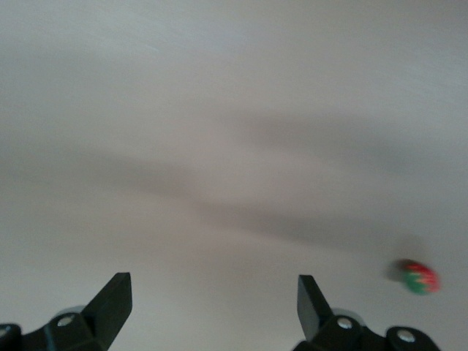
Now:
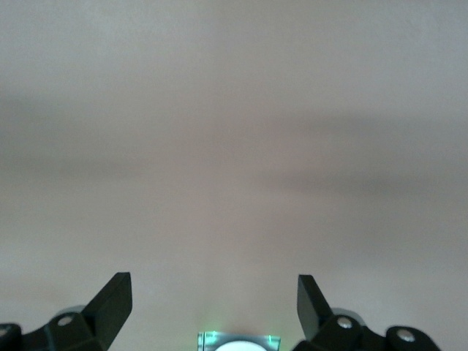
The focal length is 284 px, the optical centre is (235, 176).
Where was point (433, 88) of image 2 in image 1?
out of view
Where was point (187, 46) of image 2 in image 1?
[249, 141]
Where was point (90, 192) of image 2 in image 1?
[66, 301]
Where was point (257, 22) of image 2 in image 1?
[362, 126]
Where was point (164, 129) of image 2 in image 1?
[190, 243]
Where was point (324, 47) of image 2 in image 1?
[453, 176]
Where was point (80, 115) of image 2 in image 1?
[70, 204]
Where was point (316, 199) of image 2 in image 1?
out of view
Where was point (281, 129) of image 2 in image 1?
[358, 270]
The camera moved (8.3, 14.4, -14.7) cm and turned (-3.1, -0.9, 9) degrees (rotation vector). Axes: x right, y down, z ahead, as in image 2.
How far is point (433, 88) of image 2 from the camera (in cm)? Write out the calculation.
Match in image 1: out of view, so can't triangulate
Depth ≈ 43.9 cm
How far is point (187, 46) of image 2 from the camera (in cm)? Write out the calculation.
Match in image 1: (249, 141)
Lens distortion: small
With the camera's turn undone = (249, 141) rotated by (3.1, 0.9, -9) degrees = (247, 123)
Shift in y = 123 - 46 = 77 px
Pixels from centre = 123 - 176 = -53 px
Depth = (focal length · move down - pixels from centre · move ahead) / shift = (284 · 14.4 - (-53) · (-14.7)) / 77 = (4089.6 - 779.1) / 77 = 3310.5 / 77 = 43.0 cm
